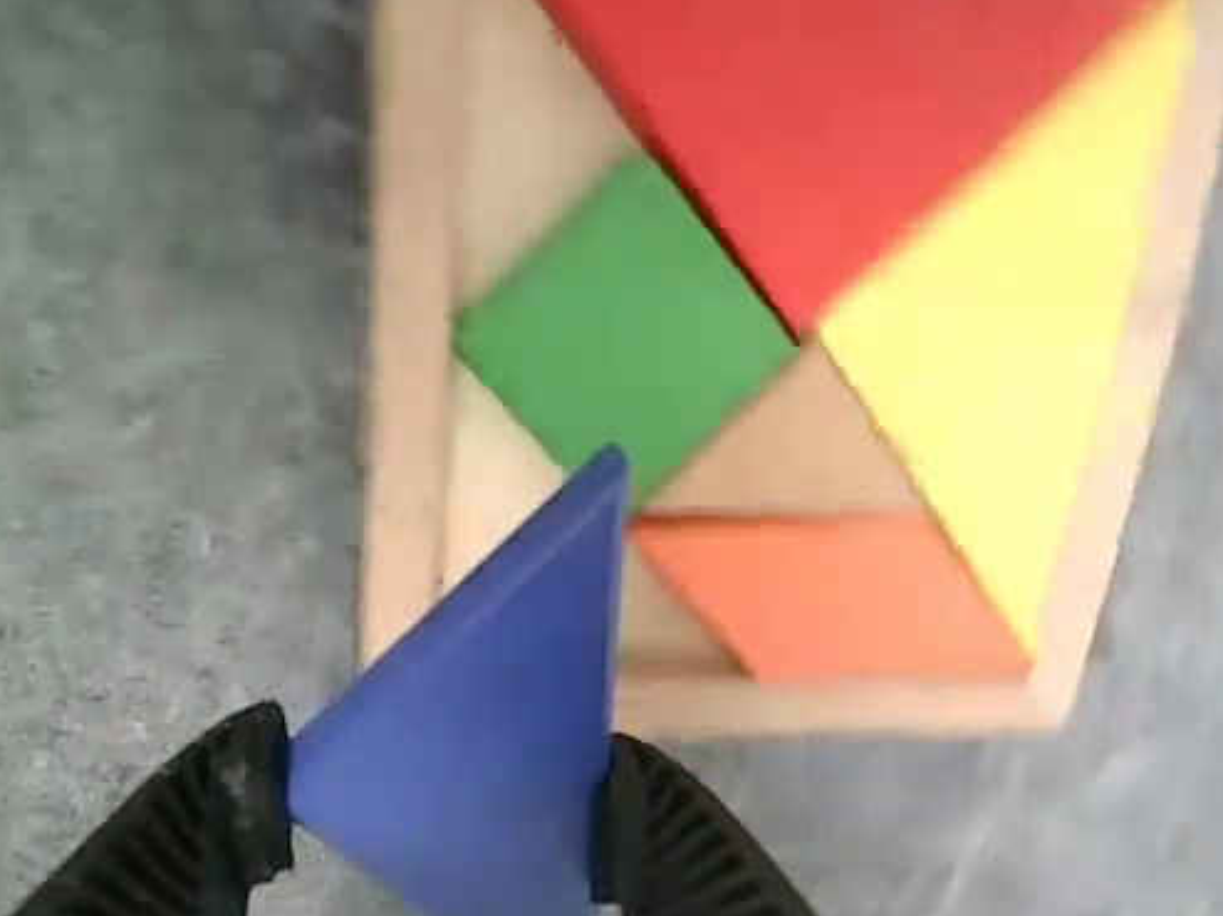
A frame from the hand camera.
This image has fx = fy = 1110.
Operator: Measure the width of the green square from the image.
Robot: 3.6 cm
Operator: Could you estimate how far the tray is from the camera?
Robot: 15.2 cm
